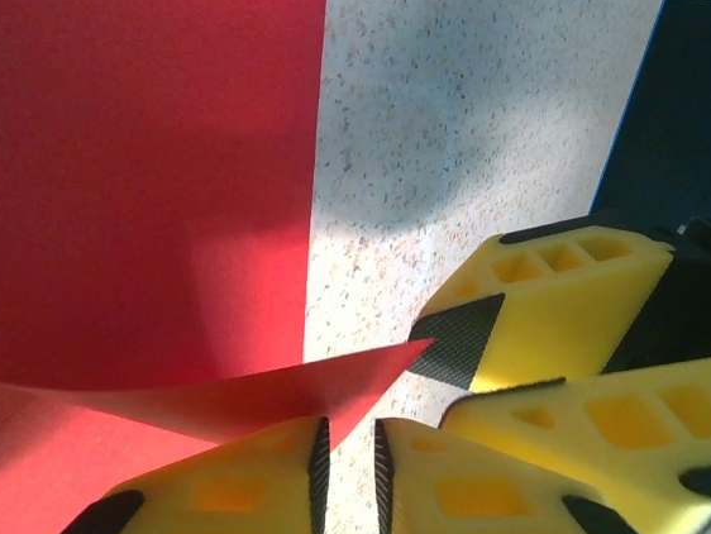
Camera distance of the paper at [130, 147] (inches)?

3.2 in.

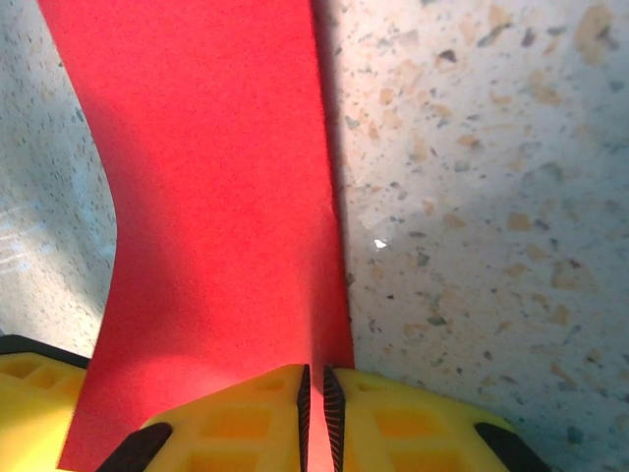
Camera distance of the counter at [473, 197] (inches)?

2.2 in.

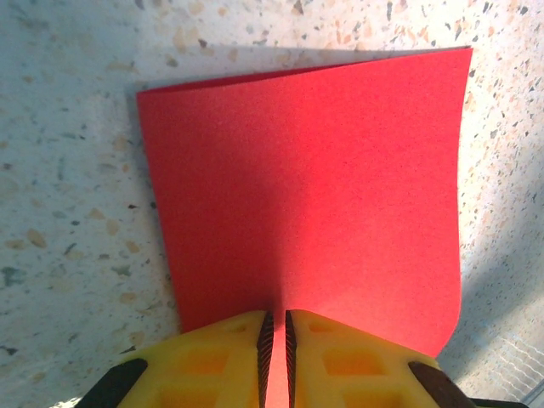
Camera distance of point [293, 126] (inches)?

2.8 in.

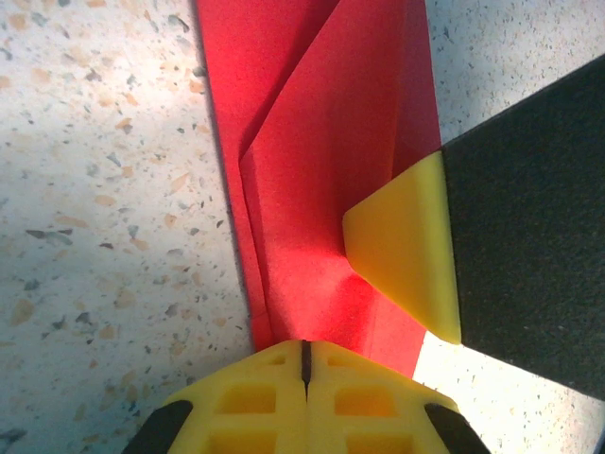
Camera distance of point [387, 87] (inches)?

4.6 in.

